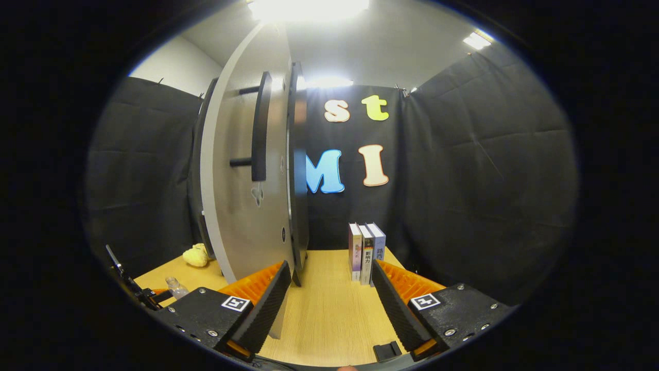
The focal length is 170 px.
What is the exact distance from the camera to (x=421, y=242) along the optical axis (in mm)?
815

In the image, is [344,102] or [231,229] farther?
[344,102]

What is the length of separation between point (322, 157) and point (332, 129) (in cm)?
24.3

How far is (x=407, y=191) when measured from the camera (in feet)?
3.25

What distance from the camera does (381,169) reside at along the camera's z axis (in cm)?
100.9

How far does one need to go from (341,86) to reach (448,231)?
1383mm

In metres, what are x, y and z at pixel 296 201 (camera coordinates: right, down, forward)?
(-0.102, 0.043, 0.498)

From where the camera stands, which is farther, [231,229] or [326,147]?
[326,147]

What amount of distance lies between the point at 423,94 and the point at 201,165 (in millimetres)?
1229

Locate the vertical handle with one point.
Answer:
(260,134)

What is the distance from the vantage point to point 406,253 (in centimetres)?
96.0

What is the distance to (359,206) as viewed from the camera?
1.00 meters

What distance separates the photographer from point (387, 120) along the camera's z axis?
3.424 ft

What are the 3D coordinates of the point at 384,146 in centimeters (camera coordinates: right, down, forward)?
(36.5, -32.8, 102.3)

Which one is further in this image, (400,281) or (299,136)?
(299,136)

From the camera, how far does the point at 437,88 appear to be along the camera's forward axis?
66.9cm

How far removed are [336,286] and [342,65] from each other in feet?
8.69

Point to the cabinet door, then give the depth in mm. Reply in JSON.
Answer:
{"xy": [242, 206], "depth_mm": 165}

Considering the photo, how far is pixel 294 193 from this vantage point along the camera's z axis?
0.46m
